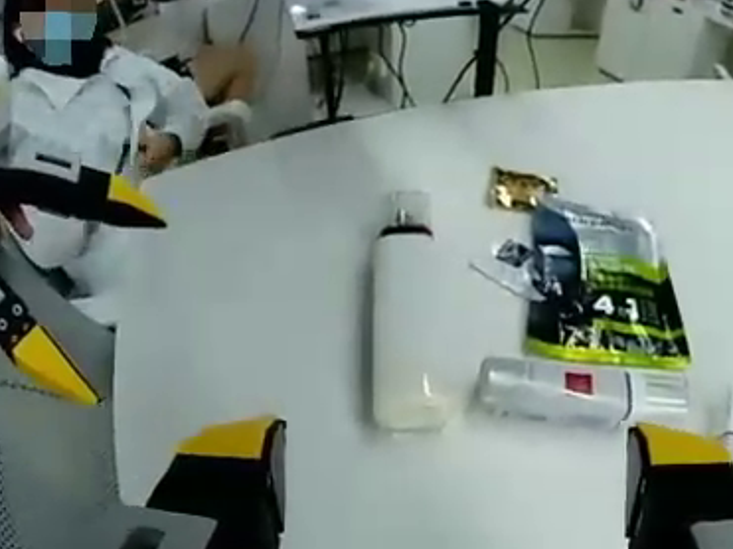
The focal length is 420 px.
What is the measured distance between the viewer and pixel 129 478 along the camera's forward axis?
204mm

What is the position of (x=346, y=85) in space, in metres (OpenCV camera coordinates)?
(-0.123, -0.935, 1.935)

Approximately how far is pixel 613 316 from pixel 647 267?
6.4 cm

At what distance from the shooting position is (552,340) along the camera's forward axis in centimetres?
24.3

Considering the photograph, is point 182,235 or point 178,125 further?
point 178,125

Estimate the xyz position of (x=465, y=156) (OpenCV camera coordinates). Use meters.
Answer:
(0.097, -0.117, 0.396)

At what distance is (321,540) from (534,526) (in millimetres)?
107

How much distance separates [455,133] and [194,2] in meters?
1.73

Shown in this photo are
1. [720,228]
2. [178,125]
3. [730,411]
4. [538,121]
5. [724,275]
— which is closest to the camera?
[730,411]

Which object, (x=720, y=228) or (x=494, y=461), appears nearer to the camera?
(x=494, y=461)

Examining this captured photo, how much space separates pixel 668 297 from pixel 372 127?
35.1 centimetres

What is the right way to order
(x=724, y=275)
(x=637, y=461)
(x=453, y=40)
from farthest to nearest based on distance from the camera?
1. (x=453, y=40)
2. (x=724, y=275)
3. (x=637, y=461)

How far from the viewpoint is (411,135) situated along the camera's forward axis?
433 millimetres

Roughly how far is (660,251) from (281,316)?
30.0 centimetres

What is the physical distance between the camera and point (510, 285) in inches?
10.98

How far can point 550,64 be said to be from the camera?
2490 millimetres

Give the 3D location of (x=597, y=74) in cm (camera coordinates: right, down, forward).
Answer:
(160.4, -141.8, 236.6)

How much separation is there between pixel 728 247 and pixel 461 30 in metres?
1.81

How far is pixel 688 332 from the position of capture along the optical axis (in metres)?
0.23

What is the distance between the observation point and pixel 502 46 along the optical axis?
274.2cm

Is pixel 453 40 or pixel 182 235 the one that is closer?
pixel 182 235

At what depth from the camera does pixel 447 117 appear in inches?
18.04

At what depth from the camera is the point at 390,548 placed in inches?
6.93
